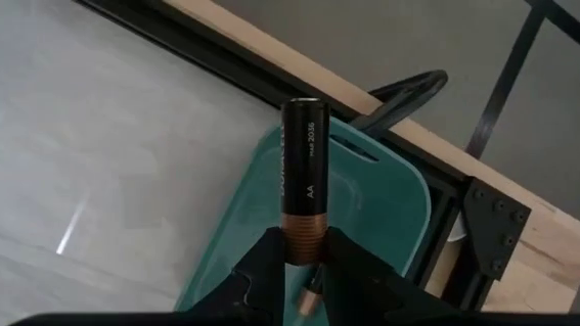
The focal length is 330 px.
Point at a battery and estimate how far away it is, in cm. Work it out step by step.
Location: (305, 111)
Edge pixels: (301, 264), (306, 98)
Size in pixels = √((306 - 301)² + (264 - 98)²) = 166 px
Actual size ≈ 4.9 cm
Depth = focal length × actual size / size in pixels = 330 × 4.9 / 166 = 9.7 cm
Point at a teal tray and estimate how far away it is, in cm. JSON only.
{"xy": [378, 204], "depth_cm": 22.8}
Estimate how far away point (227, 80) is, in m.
0.218
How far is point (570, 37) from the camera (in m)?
1.071
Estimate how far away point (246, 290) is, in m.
0.065
